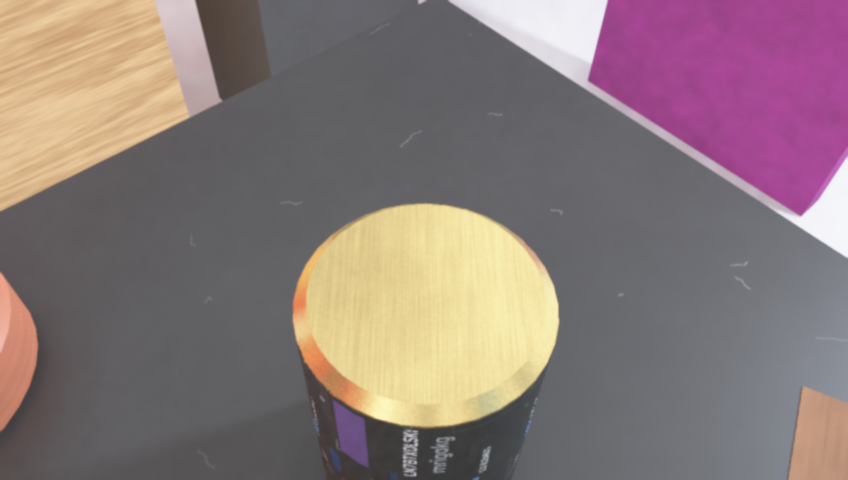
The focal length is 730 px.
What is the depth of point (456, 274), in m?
0.205
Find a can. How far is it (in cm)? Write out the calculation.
Position in the image: (423, 345)
Opposite edges: (297, 342), (554, 342)
Size in the image = 554 - 297 = 257 px
True size: about 6.9 cm
Depth = focal length * true size / size in the image = 730 * 6.9 / 257 = 19.6 cm
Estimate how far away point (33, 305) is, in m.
0.325
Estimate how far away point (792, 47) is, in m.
1.324
